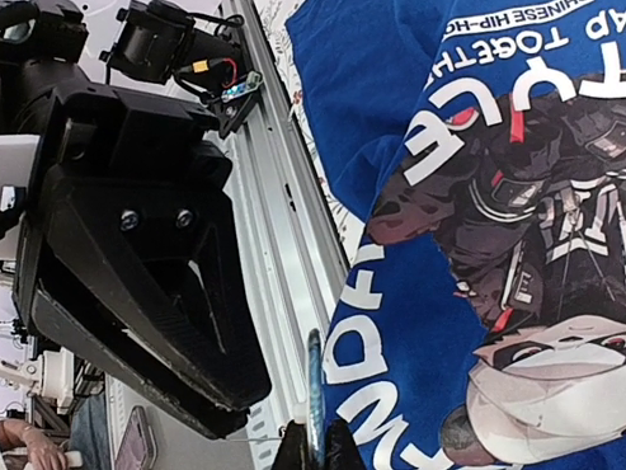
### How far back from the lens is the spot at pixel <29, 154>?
About 12cm.

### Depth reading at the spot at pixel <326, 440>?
About 9cm.

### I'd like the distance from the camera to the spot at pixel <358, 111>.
About 28cm.

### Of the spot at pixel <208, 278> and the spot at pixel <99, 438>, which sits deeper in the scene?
The spot at pixel <99, 438>.

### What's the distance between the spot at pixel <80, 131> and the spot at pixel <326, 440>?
About 11cm.

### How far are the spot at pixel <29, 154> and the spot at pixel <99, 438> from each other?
About 86cm.

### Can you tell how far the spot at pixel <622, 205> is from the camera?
About 14cm.

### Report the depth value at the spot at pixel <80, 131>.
About 12cm.

